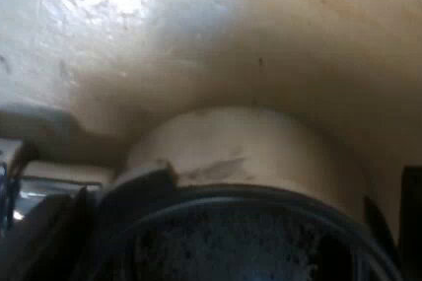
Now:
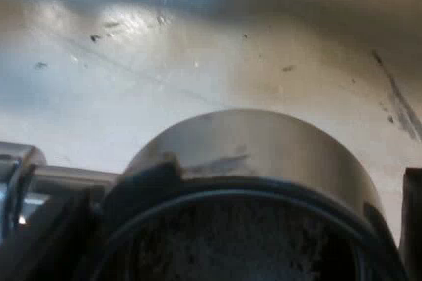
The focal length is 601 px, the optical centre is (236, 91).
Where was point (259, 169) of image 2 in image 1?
moved
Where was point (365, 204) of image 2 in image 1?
on the gripper
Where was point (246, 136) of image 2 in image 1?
moved
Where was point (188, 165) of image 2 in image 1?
on the gripper
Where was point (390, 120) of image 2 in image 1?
out of view
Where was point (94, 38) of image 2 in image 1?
out of view
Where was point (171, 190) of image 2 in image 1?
on the gripper
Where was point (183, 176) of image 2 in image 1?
on the gripper
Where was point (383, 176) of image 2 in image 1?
out of view
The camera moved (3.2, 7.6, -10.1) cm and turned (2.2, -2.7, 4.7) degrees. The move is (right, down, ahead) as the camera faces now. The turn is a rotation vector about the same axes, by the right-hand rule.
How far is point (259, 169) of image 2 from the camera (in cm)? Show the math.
In image 1: it moved, so can't triangulate
Depth by eye ≈ 9.3 cm
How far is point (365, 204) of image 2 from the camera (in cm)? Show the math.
In image 1: it moves with the camera, so can't triangulate
Depth by eye ≈ 10.1 cm
